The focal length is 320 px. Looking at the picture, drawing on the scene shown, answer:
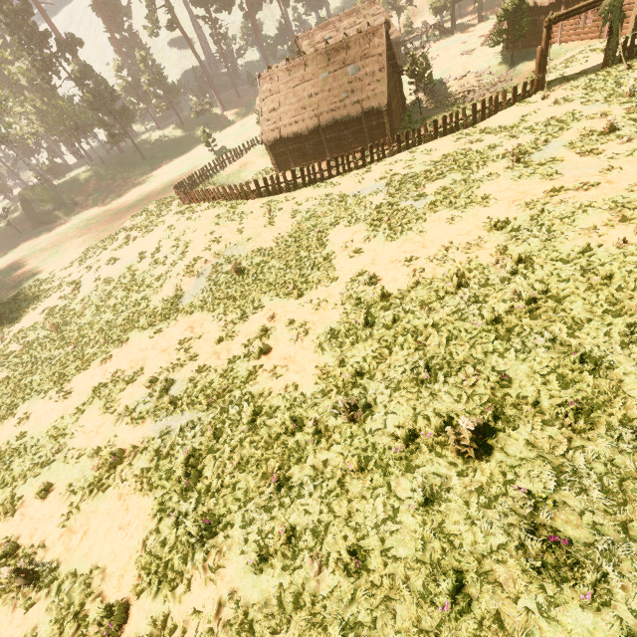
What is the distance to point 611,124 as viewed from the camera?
13641mm

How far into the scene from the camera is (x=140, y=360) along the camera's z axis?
1441 centimetres

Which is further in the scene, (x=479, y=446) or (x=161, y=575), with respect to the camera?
(x=161, y=575)

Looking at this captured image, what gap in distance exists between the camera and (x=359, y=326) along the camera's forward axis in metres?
10.5

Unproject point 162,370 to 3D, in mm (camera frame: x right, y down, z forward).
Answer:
(-6514, 2185, 13320)

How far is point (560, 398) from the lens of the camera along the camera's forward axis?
19.8ft

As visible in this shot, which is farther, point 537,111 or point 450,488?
point 537,111

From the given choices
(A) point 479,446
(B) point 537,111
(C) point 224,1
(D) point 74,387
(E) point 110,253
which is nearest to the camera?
(A) point 479,446

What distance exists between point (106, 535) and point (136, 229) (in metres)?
23.1

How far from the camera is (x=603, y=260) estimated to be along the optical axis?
27.6ft

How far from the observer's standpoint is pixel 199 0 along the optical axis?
5172 cm

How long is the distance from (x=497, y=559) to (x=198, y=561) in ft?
18.3

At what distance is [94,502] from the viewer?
909 centimetres

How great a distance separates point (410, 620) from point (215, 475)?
17.4ft

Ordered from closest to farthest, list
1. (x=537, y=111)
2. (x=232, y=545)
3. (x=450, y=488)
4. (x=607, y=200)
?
1. (x=450, y=488)
2. (x=232, y=545)
3. (x=607, y=200)
4. (x=537, y=111)

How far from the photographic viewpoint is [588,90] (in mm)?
17938

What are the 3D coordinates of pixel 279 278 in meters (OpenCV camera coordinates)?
(-1.95, -2.00, 15.78)

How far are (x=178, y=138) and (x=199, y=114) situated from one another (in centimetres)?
559

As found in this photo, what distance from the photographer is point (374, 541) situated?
5.41 meters

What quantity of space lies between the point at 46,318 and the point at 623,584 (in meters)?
28.7

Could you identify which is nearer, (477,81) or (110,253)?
(110,253)

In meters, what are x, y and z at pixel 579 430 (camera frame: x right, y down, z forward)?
(4.39, 1.88, 5.36)

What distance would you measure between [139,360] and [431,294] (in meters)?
12.7
